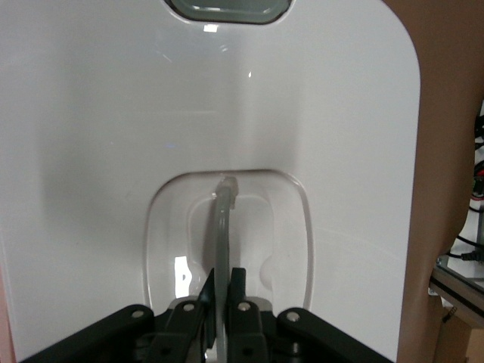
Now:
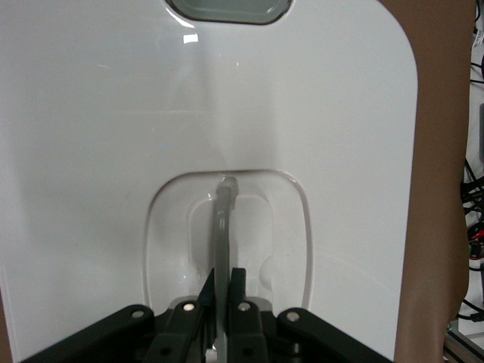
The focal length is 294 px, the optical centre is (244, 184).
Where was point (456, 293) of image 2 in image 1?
[452, 228]
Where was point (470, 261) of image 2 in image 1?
[471, 201]
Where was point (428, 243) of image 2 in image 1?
[434, 169]
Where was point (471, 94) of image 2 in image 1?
out of view
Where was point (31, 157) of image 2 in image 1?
out of view
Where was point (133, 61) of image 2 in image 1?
out of view
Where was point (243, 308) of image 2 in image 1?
on the gripper
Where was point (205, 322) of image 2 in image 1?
on the gripper
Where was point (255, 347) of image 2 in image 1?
on the gripper
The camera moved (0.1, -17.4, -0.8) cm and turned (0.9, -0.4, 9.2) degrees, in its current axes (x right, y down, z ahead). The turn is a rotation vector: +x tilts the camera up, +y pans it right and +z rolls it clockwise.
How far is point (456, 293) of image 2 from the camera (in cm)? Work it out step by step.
Match in image 1: (452, 228)
Lens distortion: small
With the camera's turn undone = (452, 228) rotated by (-0.9, 0.4, -9.2) degrees = (460, 199)
Disparity in y = 199 - 293 = -94 px
Pixels from centre = 199 - 184 = 15 px
Depth = (focal length × move down - pixels from centre × move ahead) / disparity = (294 × (-17.4) - 15 × (-0.8)) / (-94) = (-5115.6 - (-12)) / (-94) = -5103.6 / (-94) = 54.3 cm
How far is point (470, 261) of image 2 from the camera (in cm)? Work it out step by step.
Match in image 1: (471, 201)
Lens distortion: small
With the camera's turn undone = (471, 201) rotated by (-0.9, 0.4, -9.2) degrees = (474, 169)
Disparity in y = 169 - 261 = -92 px
Pixels from centre = 169 - 184 = -15 px
Depth = (focal length × move down - pixels from centre × move ahead) / disparity = (294 × (-17.4) - (-15) × (-0.8)) / (-92) = (-5115.6 - 12) / (-92) = -5127.6 / (-92) = 55.7 cm
